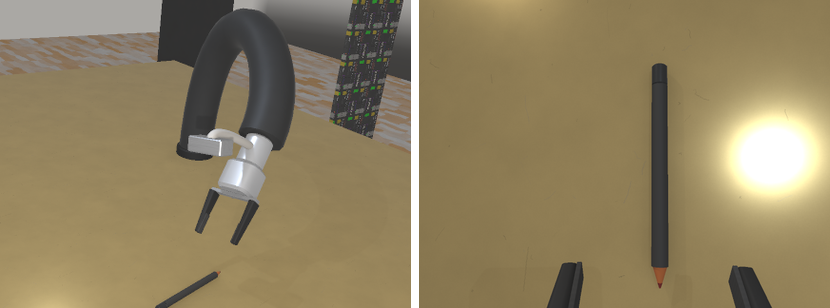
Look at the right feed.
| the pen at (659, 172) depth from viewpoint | 21 cm |
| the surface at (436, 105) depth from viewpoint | 26 cm |
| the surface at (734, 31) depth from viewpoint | 23 cm |
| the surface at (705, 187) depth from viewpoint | 21 cm |
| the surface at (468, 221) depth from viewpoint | 24 cm |
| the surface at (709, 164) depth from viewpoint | 21 cm |
